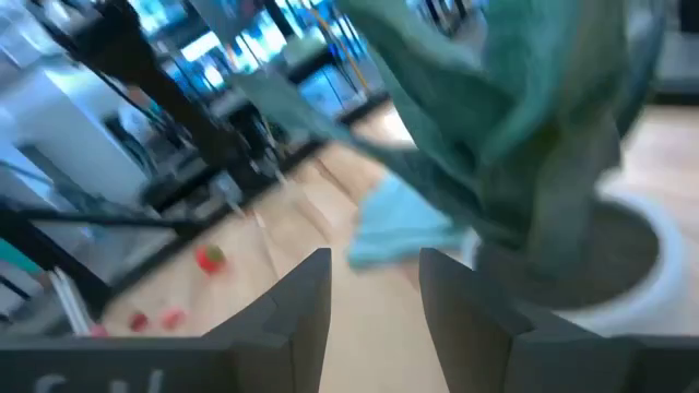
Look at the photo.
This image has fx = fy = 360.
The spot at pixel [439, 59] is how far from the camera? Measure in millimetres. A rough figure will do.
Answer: 126 mm
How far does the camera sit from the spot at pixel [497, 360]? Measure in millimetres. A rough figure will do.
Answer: 64 mm
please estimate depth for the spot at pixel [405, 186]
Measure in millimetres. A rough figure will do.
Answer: 423 mm
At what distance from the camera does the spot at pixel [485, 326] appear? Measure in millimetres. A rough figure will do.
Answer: 67 mm
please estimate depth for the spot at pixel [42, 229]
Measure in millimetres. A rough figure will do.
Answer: 619 mm
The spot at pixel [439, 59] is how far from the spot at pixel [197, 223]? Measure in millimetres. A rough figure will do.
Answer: 687 mm
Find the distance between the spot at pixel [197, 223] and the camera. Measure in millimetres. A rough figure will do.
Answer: 716 mm
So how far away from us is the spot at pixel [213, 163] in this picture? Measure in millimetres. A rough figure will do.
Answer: 666 mm
